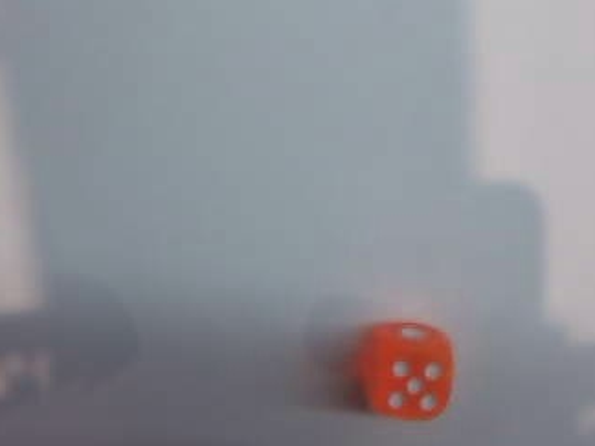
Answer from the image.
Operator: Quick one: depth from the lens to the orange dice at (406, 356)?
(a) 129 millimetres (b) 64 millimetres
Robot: a
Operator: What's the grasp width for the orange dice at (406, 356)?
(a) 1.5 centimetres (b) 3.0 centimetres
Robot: a
